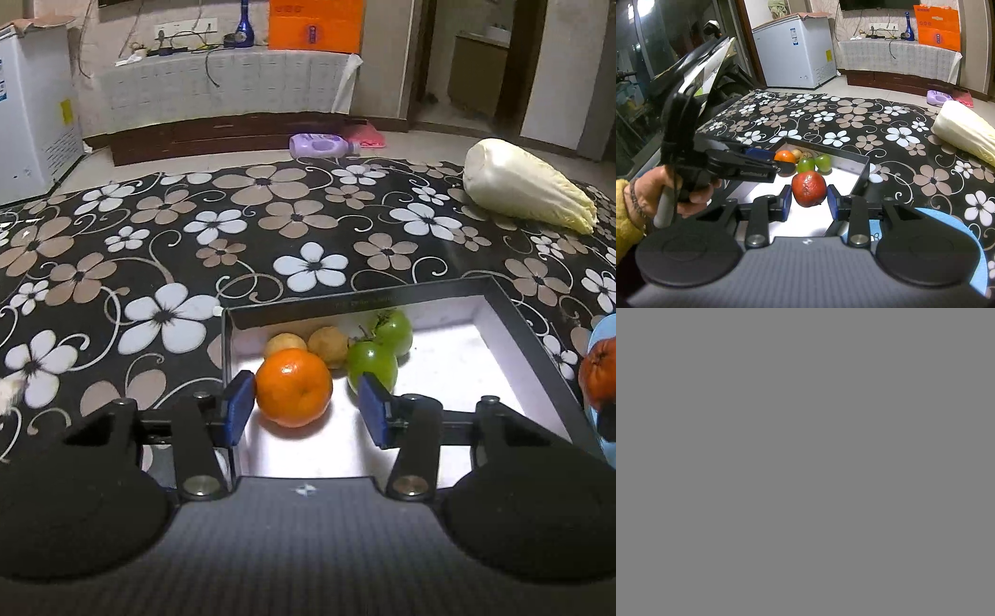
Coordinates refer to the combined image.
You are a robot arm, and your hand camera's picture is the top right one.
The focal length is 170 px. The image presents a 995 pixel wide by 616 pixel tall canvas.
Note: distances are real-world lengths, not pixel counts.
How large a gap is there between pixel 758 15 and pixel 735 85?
4.364 feet

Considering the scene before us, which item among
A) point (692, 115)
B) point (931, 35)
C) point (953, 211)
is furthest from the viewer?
point (931, 35)

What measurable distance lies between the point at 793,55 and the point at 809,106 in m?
1.506

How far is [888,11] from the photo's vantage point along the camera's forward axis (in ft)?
4.375

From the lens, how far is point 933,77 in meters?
1.188

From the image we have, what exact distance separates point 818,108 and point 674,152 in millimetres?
415

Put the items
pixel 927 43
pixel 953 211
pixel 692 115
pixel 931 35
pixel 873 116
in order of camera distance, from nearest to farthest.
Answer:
1. pixel 692 115
2. pixel 953 211
3. pixel 873 116
4. pixel 931 35
5. pixel 927 43

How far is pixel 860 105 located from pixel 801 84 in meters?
1.583

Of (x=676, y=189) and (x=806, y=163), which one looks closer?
(x=676, y=189)

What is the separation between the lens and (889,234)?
54 mm

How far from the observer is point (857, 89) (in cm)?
172.3

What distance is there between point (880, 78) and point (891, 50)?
0.318 metres

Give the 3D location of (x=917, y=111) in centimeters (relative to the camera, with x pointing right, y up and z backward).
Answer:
(28.8, 9.2, -39.5)

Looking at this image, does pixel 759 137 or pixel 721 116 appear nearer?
pixel 759 137

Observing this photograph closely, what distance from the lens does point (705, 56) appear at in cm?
92.6

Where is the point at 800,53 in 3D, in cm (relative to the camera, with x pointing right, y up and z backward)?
(-8.0, 97.0, -167.6)

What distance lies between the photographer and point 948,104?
25.5cm

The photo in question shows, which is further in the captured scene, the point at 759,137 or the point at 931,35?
the point at 931,35

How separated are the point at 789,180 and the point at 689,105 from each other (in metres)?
0.205

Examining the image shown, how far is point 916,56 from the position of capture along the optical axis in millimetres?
1187

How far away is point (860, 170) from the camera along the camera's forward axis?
10.54 inches

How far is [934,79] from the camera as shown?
119.4 centimetres

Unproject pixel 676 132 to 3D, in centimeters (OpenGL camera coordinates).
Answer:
(-13.3, 1.4, -14.1)
